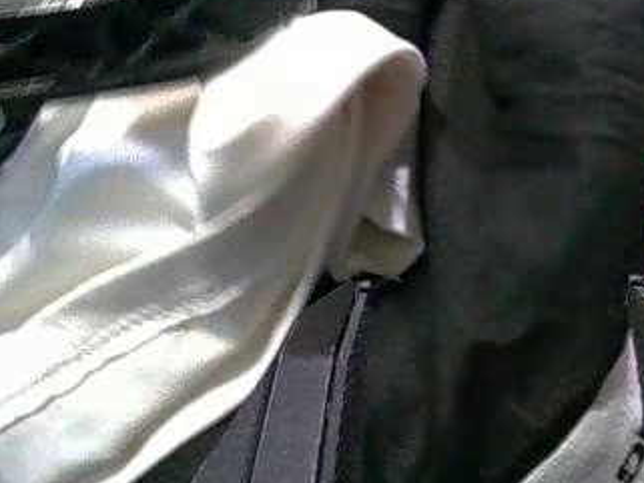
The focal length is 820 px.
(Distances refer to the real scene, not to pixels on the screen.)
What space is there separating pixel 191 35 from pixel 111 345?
0.061 m

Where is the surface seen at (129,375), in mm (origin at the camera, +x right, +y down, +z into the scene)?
(-36, 25, 160)

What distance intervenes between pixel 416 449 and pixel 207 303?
49 mm

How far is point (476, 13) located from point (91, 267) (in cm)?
9.3

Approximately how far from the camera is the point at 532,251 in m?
0.154

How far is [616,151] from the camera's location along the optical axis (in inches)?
5.99

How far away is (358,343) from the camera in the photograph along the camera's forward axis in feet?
0.318

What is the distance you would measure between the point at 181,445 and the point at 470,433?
56 mm

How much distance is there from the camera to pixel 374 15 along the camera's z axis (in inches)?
6.66

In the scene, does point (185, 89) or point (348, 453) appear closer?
point (348, 453)

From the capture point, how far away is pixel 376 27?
15.2cm

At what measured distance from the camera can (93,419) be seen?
0.162 meters

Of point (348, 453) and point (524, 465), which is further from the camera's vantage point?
point (524, 465)

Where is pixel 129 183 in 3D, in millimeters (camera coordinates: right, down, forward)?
(-35, -11, 154)

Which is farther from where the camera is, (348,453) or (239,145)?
(239,145)

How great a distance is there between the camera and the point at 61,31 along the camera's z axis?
13.7 centimetres

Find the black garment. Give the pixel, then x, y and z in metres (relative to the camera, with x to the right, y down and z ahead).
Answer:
[536, 129], at (0.043, -0.023, 0.159)

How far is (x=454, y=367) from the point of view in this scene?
0.505 ft
